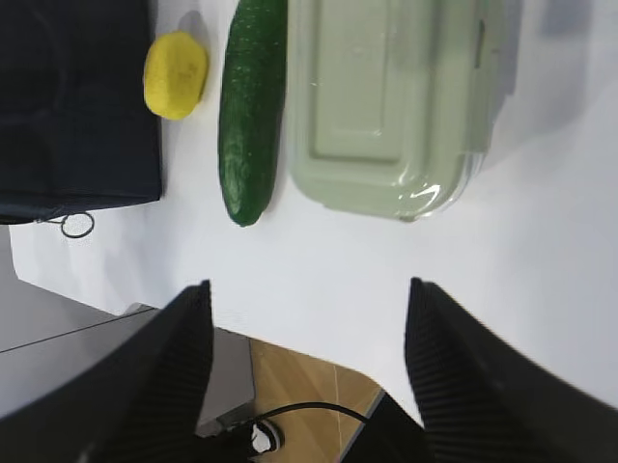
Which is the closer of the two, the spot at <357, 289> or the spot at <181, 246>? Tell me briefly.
the spot at <357, 289>
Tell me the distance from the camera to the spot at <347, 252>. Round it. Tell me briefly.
12 inches or so.
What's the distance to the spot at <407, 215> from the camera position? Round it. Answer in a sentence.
The spot at <407, 215> sits about 9 inches away.
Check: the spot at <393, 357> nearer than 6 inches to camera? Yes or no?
No
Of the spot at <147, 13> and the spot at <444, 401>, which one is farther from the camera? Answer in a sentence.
My answer is the spot at <147, 13>.
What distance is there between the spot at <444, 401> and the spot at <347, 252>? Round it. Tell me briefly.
Straight line: 9 inches.
